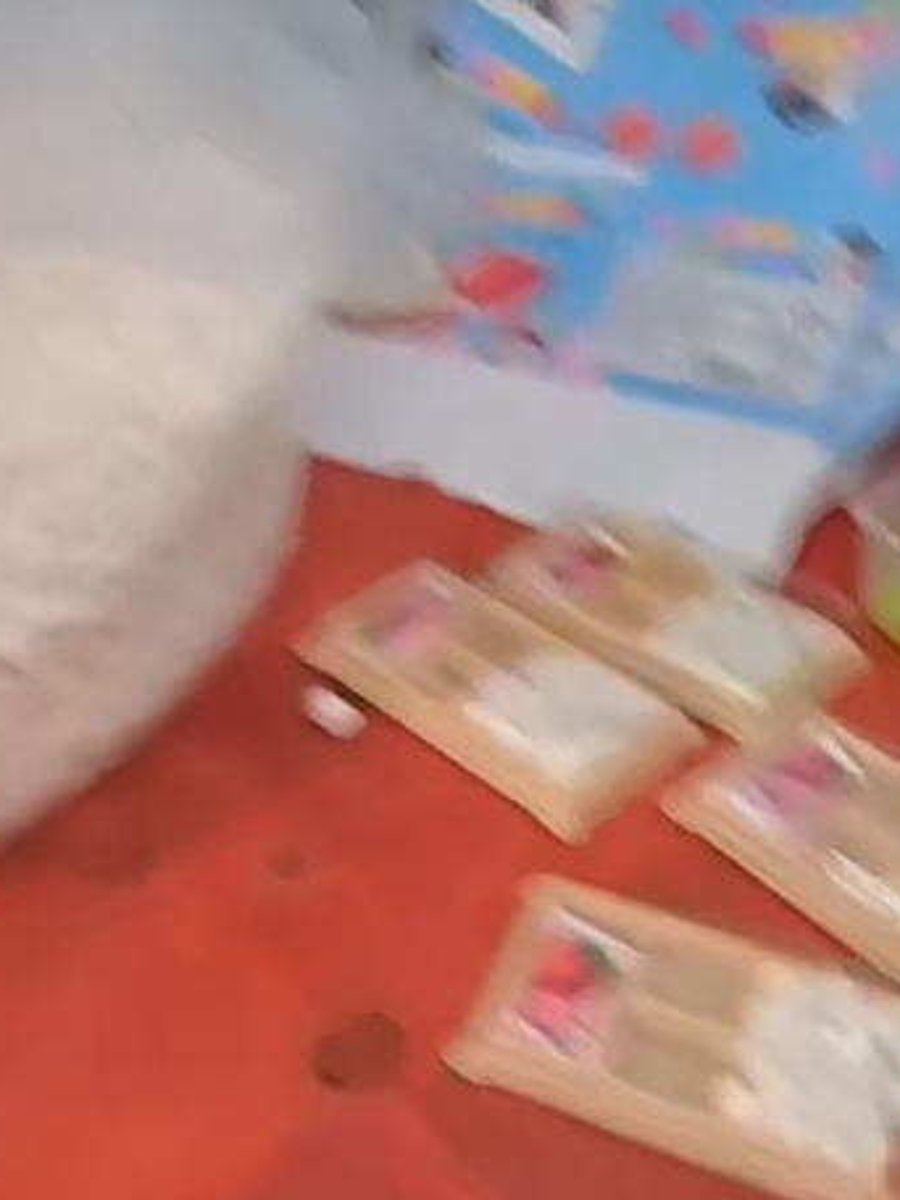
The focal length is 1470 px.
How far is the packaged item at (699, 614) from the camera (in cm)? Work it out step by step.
Edges: (533, 534), (822, 702)
True size ≈ 13.8 cm
Size in pixels = √((822 − 533)² + (702 − 534)²) = 334 px
Depth = focal length × true size / size in pixels = 1470 × 13.8 / 334 = 60.7 cm
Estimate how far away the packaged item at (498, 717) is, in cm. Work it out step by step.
Edges: (358, 592), (641, 788)
True size ≈ 13.5 cm
Size in pixels = √((641 − 358)² + (788 − 592)²) = 344 px
Depth = focal length × true size / size in pixels = 1470 × 13.5 / 344 = 57.7 cm
